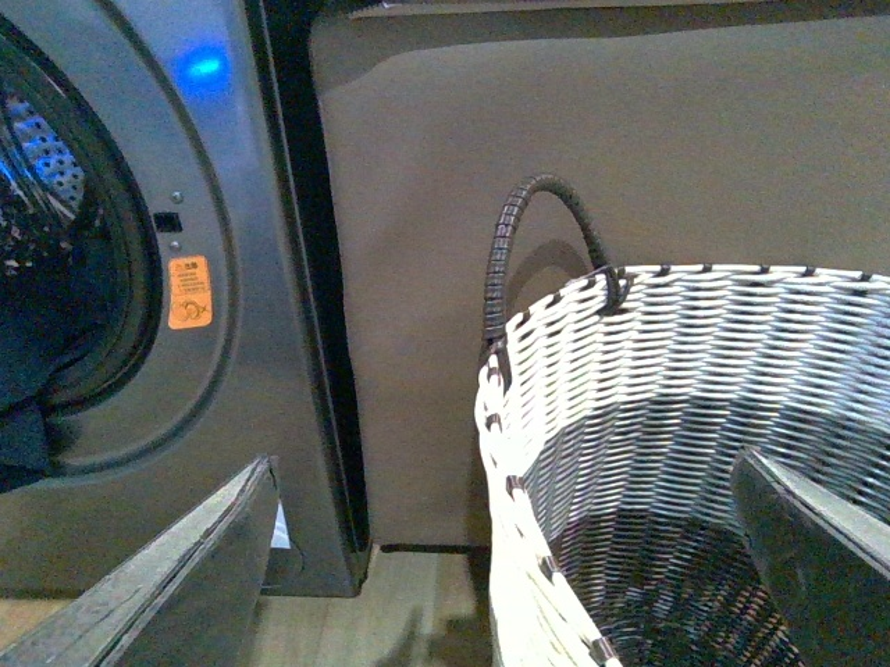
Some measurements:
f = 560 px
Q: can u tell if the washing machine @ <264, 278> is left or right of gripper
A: Should be left.
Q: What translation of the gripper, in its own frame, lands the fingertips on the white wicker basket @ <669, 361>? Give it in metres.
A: Shift 0.176 metres right, 0.175 metres down and 0.311 metres forward.
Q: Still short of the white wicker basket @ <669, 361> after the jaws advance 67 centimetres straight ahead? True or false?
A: False
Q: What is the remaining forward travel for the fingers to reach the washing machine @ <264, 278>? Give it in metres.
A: 0.310 metres in the pointing direction.
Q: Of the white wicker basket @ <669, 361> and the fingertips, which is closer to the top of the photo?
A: The white wicker basket @ <669, 361> is closer to the top edge than the fingertips.
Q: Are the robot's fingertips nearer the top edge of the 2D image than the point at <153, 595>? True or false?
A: True.
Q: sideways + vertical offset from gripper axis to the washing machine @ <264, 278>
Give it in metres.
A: In the tool frame, pointing the fingers straight at the washing machine @ <264, 278> calls for a shift of 0.146 metres left and 0.100 metres down.
